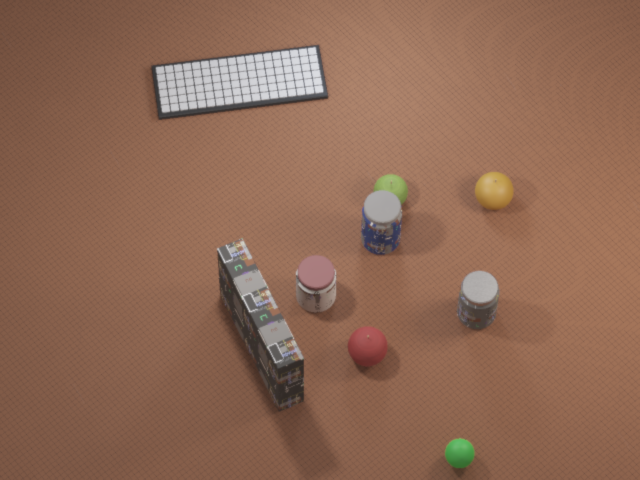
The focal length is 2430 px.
(1) From where this photo was taken, how far away is the jar near (316, 283), in m?
Solution: 4.77 m or so.
(2) If I'm looking through this camera, how far away is the ball near (459, 453), in m?
Solution: I'd estimate 4.66 m.
(3) camera to point (252, 326) distance pls
Give it in m.
Solution: Approximately 4.67 m.
(4) Length of the straight line joining the jar near (316, 283) and the ball near (459, 453), in m?
Solution: approx 0.44 m
(5) For this image, is point (238, 275) less than 3 m away from the camera? Yes or no?
Solution: no
(6) what depth is point (613, 266) at
Give it in m.
Solution: Point (613, 266) sits about 4.91 m away.
(7) Quick one: depth of point (251, 370), in m?
Solution: 4.80 m from the camera.
(8) Please determine how far apart point (264, 365) and point (252, 326) are. Give it in m.
Solution: It's about 0.09 m.
